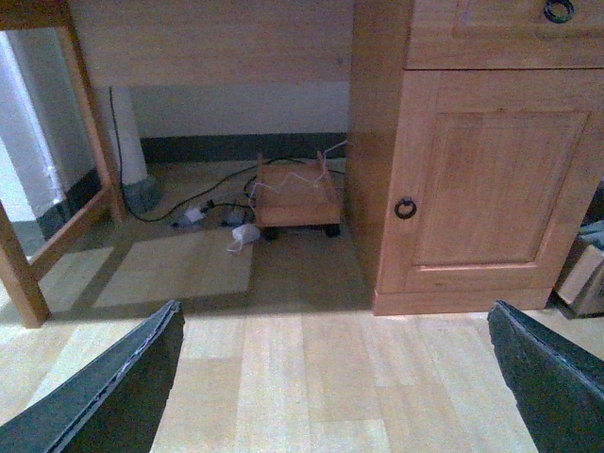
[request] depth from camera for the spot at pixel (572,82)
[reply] 0.625 metres
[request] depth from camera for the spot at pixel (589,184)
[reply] 0.717 metres
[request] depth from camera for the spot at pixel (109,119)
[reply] 1.183 metres
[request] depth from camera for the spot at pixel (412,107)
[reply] 0.642 metres
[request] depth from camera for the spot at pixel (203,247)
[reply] 1.142 metres
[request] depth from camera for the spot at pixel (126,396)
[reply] 0.074 metres
